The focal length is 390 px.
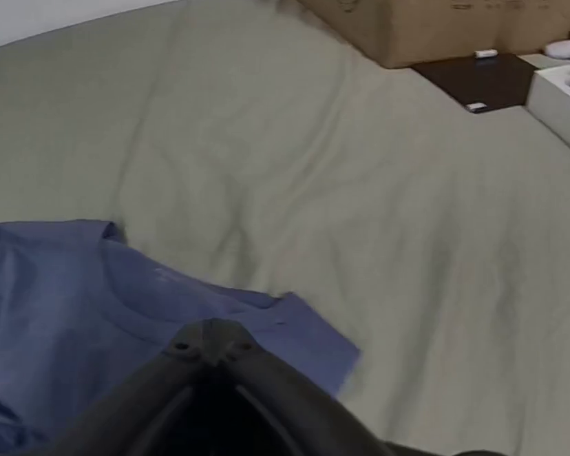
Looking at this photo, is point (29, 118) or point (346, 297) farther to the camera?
point (29, 118)

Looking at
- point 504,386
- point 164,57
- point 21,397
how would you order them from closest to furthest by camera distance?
point 21,397 < point 504,386 < point 164,57

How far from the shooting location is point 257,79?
0.570 metres

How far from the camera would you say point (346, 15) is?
66.6 cm

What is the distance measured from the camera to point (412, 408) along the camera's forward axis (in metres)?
0.263

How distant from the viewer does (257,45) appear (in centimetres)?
66.0

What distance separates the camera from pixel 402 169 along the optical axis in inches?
16.97

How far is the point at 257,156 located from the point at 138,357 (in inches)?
10.38

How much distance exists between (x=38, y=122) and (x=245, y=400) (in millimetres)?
598

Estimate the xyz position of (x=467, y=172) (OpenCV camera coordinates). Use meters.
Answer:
(0.214, -0.057, 0.428)

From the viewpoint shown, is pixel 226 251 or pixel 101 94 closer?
pixel 226 251

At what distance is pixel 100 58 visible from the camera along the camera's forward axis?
66.0 centimetres

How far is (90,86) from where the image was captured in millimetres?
579

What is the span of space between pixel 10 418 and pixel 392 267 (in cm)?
33.3

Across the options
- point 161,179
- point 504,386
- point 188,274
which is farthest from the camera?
point 161,179

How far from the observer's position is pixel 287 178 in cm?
42.1

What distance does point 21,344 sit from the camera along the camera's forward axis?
0.260m

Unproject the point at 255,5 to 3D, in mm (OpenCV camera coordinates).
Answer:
(-56, -526, 830)

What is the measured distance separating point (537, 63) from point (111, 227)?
790mm

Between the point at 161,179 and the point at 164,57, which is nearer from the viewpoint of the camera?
the point at 161,179

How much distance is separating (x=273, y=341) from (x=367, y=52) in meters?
0.549

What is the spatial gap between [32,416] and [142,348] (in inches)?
3.87

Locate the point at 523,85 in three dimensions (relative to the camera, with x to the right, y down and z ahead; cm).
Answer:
(41.5, -21.6, 56.5)
